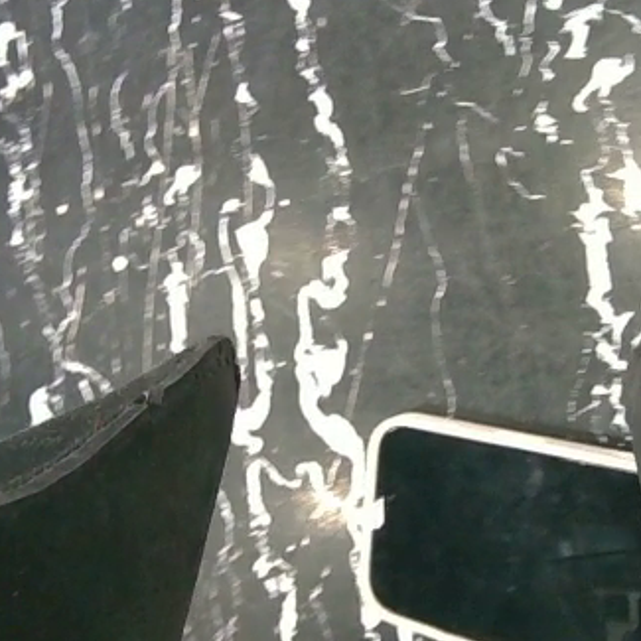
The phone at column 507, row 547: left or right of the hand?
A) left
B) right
B
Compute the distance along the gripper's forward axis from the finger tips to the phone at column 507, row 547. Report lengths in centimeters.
1.2cm
